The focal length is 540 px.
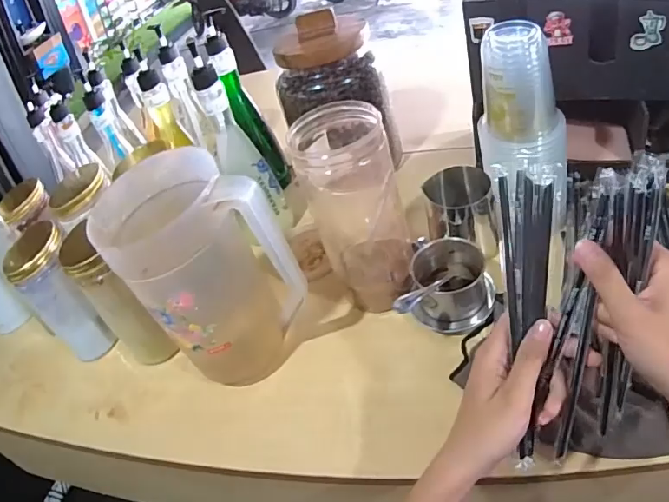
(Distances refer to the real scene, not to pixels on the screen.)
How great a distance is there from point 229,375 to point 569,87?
0.513 meters

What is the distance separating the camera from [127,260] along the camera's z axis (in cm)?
42.4

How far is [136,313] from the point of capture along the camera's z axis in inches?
21.80

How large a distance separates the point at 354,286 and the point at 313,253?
0.427 feet

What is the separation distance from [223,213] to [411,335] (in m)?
0.228

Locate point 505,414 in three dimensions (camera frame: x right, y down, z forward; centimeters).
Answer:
(10.4, 10.4, 31.2)

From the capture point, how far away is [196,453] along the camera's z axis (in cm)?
50.8

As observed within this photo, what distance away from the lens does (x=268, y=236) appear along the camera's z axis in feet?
1.449

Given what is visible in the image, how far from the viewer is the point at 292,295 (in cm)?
50.8

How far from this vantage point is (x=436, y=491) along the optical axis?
0.327m

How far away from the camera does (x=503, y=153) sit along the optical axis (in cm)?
52.2

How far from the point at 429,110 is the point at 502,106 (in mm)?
362

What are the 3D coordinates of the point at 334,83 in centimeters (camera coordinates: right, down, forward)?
(-0.6, -20.2, 63.2)

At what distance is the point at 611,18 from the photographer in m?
0.498

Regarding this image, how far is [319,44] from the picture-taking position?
2.060ft

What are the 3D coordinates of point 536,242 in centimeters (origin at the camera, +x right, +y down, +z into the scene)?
(12.8, -0.5, 32.2)
